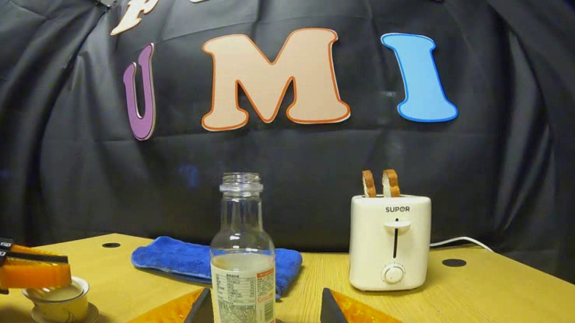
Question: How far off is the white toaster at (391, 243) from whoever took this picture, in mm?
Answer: About 323 millimeters.

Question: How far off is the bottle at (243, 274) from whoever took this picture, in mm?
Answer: About 191 millimeters.

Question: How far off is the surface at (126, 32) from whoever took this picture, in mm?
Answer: About 813 millimeters.

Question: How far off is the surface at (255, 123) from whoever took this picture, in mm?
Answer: About 630 millimeters.

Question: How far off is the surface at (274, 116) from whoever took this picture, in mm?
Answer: About 617 millimeters.

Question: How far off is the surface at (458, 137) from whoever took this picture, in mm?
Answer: About 522 millimeters.

